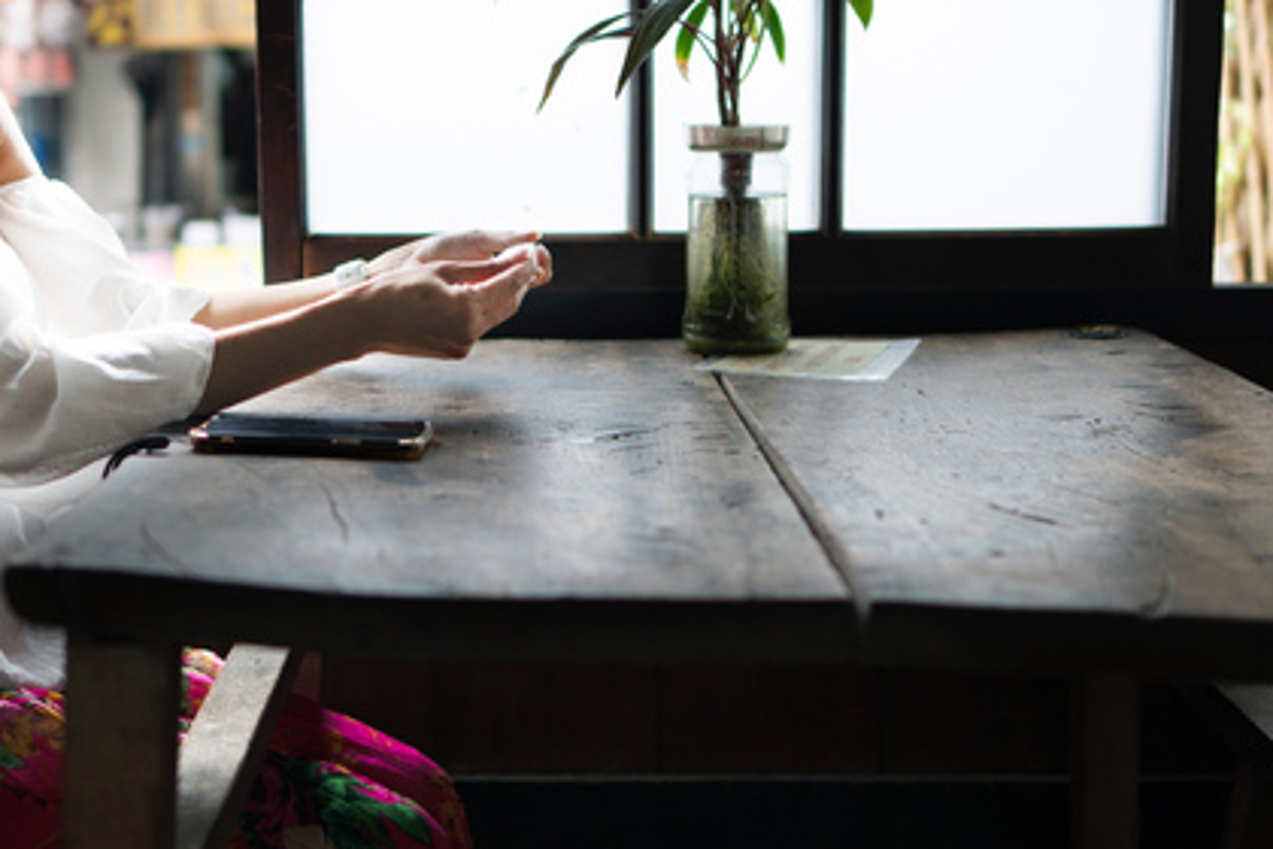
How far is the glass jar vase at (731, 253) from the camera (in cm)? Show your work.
Endpoints: (737, 124), (737, 354)
Actual size ≈ 22.6 cm
Size in the image = 354 − 124 = 230 px
Focal length ≈ 2010 px
Depth = focal length × actual size / size in the image = 2010 × 22.6 / 230 = 197.5 cm
